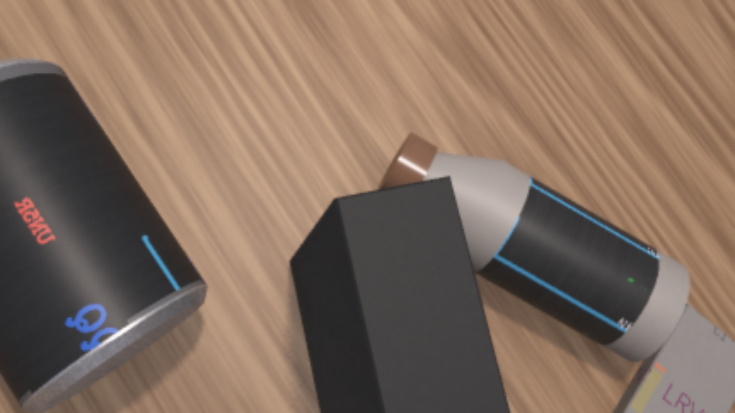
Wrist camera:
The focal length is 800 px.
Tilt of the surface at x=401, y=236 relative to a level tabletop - 0°
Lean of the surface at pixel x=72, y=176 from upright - 60°
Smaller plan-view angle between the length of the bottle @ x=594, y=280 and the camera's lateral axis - 28°
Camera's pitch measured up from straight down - 15°
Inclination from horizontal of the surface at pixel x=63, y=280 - 2°
